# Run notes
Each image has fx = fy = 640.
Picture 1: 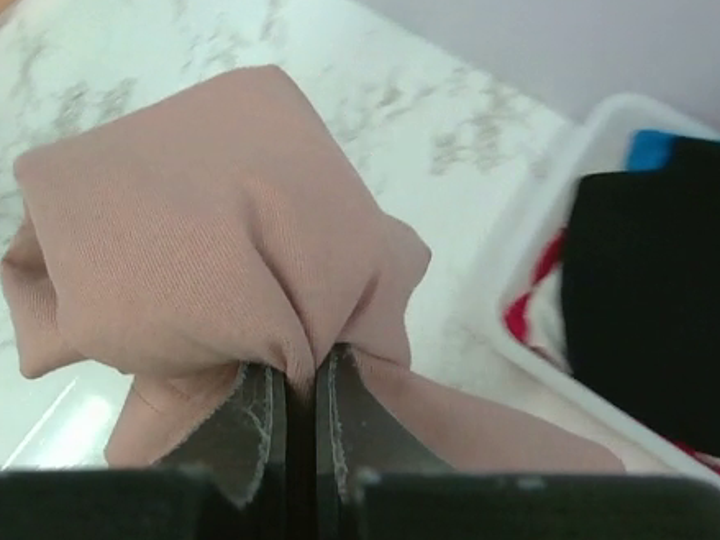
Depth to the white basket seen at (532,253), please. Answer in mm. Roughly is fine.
503
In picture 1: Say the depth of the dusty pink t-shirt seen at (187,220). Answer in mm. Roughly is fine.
125
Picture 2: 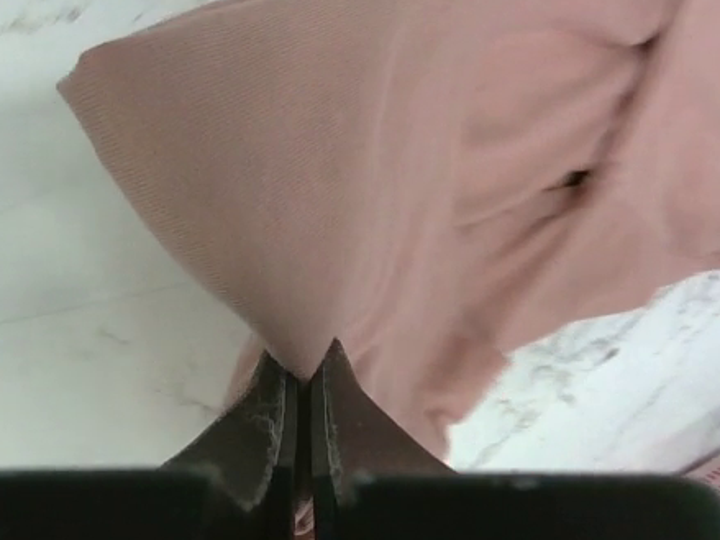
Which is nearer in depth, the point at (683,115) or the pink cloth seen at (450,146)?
pink cloth seen at (450,146)
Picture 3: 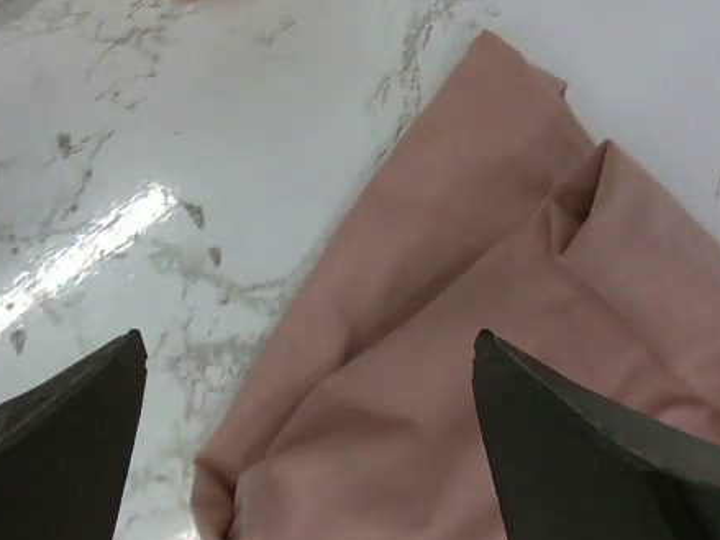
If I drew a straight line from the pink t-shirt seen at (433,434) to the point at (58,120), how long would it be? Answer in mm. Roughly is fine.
207
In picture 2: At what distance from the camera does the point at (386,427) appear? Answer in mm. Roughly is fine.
93
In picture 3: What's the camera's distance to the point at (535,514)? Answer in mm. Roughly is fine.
111
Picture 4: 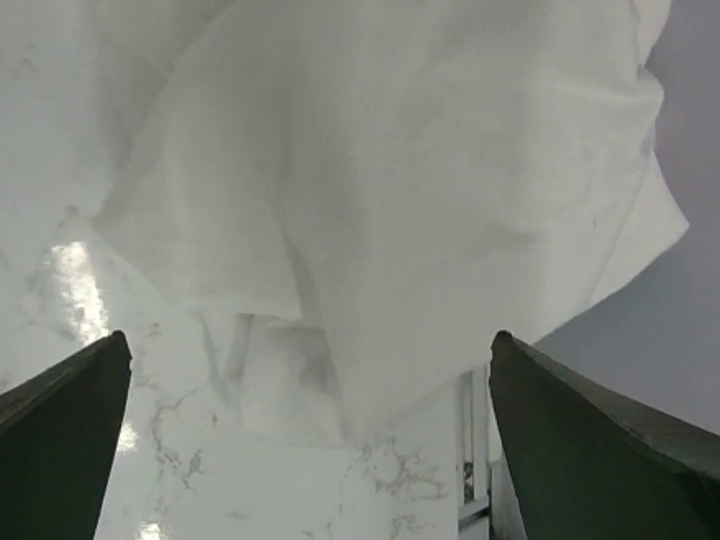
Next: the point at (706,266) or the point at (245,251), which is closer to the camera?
point at (245,251)
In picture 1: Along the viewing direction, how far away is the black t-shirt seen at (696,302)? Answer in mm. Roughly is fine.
499
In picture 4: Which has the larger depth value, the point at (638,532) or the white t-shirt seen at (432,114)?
white t-shirt seen at (432,114)
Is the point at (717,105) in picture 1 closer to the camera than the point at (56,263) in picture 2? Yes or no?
no
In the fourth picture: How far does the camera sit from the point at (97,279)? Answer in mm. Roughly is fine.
243
